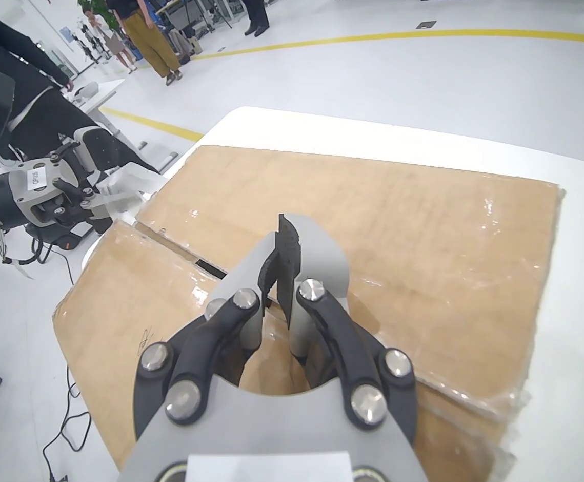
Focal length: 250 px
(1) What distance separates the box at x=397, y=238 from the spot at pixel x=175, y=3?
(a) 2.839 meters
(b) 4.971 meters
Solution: (b)
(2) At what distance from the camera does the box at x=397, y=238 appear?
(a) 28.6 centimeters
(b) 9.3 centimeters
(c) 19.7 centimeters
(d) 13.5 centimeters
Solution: (d)
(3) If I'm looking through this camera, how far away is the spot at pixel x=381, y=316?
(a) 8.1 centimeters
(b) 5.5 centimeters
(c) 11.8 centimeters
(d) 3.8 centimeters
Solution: (c)
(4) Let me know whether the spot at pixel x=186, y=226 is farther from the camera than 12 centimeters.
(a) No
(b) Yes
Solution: (b)
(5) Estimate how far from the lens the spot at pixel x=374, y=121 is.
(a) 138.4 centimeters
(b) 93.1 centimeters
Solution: (a)
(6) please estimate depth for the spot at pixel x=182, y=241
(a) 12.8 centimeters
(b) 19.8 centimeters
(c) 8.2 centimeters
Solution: (b)
